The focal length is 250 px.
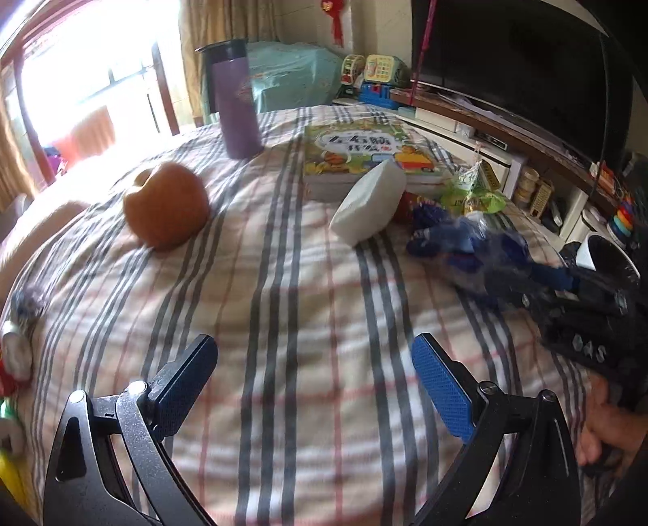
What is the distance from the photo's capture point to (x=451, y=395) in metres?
0.070

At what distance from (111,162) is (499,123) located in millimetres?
3959

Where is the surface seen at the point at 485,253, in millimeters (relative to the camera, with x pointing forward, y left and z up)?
(134, -113, 8)

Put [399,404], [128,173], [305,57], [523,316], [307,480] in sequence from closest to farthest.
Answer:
[307,480] < [399,404] < [523,316] < [128,173] < [305,57]

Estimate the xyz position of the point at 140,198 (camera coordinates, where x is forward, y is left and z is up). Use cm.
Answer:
(18.7, 15.9, 6.3)

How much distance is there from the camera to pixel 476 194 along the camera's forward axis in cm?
21.9

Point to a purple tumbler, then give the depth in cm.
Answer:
(237, 101), 29.6 cm

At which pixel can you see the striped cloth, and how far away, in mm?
[283,283], 186 mm

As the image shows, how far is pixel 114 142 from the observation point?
2.274 m

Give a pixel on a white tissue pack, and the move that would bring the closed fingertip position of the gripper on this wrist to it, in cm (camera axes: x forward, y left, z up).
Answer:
(368, 202), offset (4.5, -4.1, 8.1)

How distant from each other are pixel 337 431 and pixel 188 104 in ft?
8.110

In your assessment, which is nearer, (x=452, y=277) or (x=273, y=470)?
(x=273, y=470)

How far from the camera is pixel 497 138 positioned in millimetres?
826

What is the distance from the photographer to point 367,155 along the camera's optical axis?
0.276m

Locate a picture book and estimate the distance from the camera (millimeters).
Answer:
(364, 149), 288 millimeters

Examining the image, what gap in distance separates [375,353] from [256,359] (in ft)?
0.244

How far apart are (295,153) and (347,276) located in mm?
227

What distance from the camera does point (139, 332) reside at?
0.159m

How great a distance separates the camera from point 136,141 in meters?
2.494

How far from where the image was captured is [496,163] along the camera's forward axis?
805 mm
